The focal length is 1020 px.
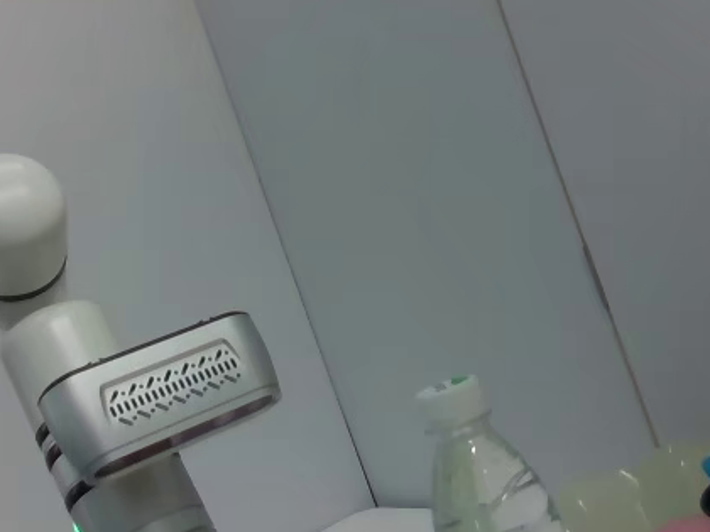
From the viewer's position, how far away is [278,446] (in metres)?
1.01

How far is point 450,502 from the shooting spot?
483 millimetres

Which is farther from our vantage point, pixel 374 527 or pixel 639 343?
pixel 374 527

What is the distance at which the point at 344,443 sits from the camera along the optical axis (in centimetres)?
105.3

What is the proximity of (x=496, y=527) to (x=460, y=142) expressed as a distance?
1.281 ft

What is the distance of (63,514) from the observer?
89.4 centimetres

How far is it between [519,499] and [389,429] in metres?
0.53

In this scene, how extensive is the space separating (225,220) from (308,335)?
0.480 feet

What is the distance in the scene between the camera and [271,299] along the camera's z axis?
103.3cm

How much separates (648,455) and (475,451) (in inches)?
12.09

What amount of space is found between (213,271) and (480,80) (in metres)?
0.36

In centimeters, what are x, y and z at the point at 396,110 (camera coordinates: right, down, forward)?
(3.4, -12.8, 84.5)

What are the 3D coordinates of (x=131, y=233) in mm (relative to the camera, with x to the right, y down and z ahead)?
(-213, -31, 966)

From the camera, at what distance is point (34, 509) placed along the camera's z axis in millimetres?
882

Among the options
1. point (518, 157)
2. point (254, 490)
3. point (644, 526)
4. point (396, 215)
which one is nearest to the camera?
point (644, 526)

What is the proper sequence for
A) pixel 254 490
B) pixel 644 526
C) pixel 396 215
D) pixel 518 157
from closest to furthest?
pixel 644 526 < pixel 518 157 < pixel 396 215 < pixel 254 490

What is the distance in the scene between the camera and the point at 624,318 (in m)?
0.72

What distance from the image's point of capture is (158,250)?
976 millimetres

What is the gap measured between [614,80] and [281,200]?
0.43 metres

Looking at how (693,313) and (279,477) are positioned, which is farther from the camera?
(279,477)

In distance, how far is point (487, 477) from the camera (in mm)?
475

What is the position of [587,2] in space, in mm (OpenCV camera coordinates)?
(148, -168, 669)

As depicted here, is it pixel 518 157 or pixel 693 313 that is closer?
pixel 693 313
